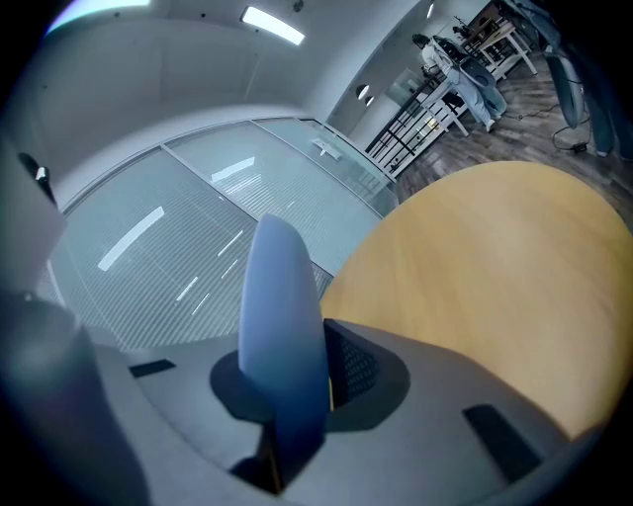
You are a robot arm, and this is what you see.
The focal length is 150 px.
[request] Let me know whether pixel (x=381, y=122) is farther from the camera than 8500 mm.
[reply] no
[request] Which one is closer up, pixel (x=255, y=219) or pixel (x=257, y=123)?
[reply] Pixel (x=255, y=219) is the nearer one.
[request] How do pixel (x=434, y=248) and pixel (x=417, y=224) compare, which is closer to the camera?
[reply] Pixel (x=434, y=248) is in front.
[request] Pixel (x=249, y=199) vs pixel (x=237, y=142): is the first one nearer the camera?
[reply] yes
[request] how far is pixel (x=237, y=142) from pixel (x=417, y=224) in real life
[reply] The distance is about 1550 mm.
